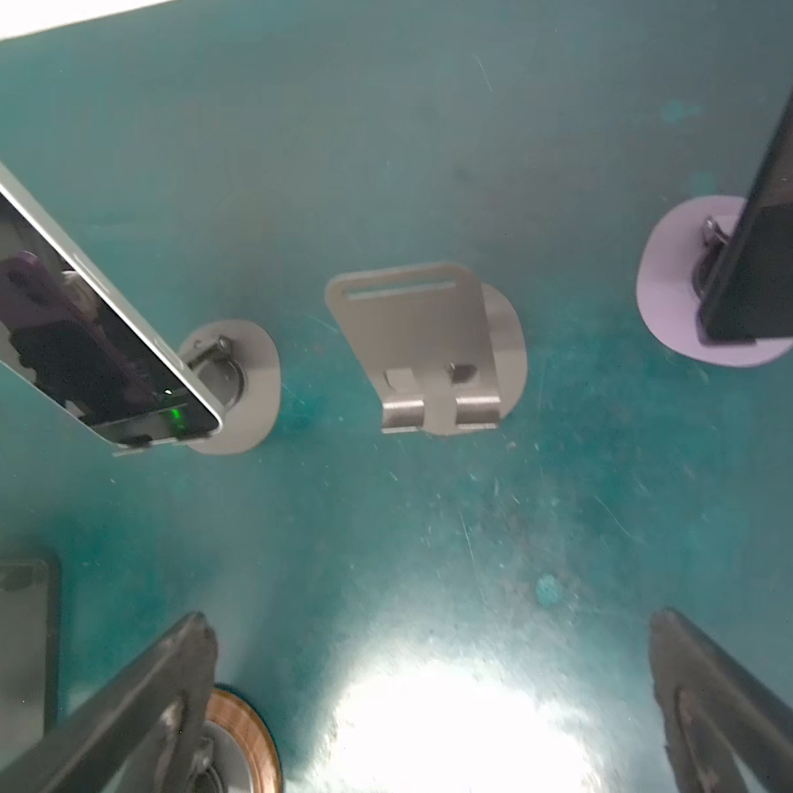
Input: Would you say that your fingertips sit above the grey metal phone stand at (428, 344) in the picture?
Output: no
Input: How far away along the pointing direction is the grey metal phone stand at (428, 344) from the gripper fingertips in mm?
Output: 107
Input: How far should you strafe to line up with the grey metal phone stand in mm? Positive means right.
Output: 2
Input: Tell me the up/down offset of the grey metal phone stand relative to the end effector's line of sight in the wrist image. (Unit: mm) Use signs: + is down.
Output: -19
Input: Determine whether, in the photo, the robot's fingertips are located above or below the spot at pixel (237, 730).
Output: above
